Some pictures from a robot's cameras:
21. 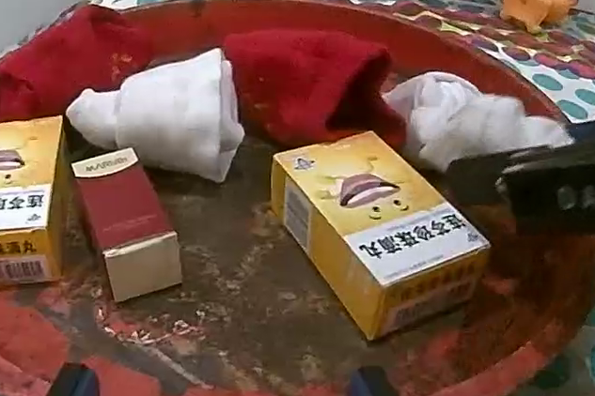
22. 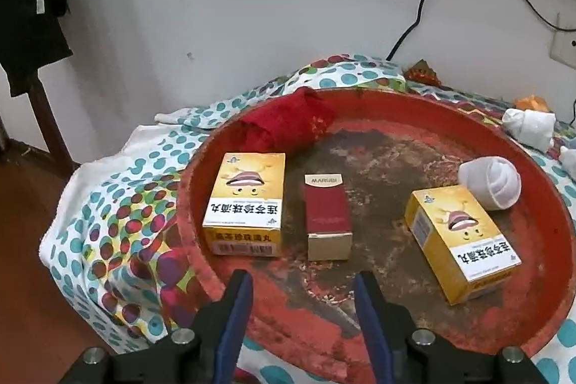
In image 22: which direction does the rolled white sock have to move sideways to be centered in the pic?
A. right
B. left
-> B
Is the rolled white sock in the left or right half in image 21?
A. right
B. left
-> B
